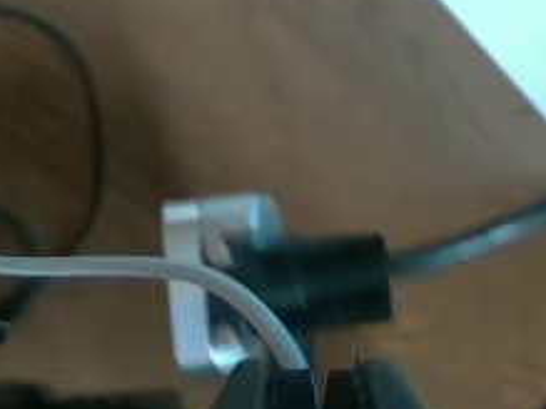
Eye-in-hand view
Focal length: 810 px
(1) checking depth order, the spot at pixel (462, 26) or the spot at pixel (402, 118) nearer the camera?
Solution: the spot at pixel (402, 118)
(2) How far do you reckon the spot at pixel (143, 96) is from the spot at pixel (402, 118)?
Solution: ~30.0 cm
(3) Say whether the spot at pixel (130, 312) sits closer to the lens than the spot at pixel (317, 1) does. Return a boolean.
Solution: true
